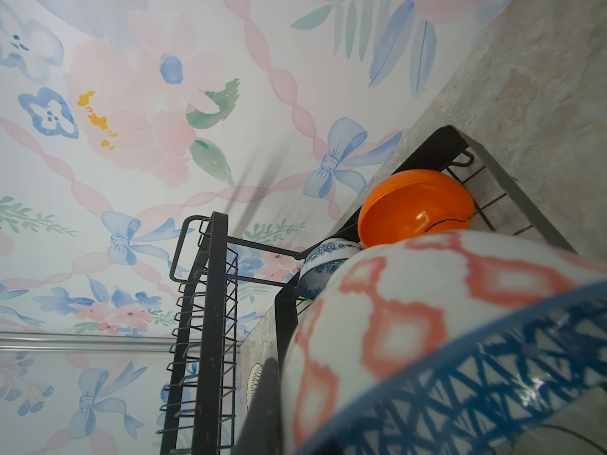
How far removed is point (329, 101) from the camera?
0.359 m

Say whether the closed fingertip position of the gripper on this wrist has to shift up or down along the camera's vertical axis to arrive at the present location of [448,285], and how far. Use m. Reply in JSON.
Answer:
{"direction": "up", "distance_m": 0.039}

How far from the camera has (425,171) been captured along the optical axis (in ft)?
0.821

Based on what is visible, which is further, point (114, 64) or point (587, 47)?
point (114, 64)

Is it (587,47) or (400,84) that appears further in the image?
(400,84)

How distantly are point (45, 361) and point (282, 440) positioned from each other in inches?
34.93

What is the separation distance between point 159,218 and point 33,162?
0.179m

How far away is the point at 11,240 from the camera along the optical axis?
16.38 inches

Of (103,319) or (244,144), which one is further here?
(103,319)

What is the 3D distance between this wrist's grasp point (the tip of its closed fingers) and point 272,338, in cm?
59.0

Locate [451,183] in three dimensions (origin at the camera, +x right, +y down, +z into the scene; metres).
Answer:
(0.134, -0.038, 0.243)

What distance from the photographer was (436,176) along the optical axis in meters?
0.242

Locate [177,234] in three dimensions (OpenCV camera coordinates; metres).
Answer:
(-0.247, 0.013, 0.480)

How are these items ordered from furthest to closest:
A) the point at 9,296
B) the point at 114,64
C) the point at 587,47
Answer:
the point at 9,296, the point at 114,64, the point at 587,47

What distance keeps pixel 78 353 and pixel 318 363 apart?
2.921ft

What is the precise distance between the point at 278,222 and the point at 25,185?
0.400 metres

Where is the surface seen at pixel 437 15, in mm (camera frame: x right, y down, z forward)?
(157, -235, 314)

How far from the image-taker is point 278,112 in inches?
14.06

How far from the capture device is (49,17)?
244mm

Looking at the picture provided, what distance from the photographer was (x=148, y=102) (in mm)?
317

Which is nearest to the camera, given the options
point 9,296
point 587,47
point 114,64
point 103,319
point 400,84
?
point 587,47

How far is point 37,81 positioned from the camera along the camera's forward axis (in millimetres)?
278

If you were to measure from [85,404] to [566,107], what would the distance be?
0.989m

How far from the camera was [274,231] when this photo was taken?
52.2 cm

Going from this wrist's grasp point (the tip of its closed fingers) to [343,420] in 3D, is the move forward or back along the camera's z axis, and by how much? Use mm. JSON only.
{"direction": "back", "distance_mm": 39}

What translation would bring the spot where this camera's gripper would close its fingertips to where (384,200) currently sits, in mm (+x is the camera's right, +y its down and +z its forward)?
(90, -77, 177)

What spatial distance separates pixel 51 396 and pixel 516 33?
1.051 metres
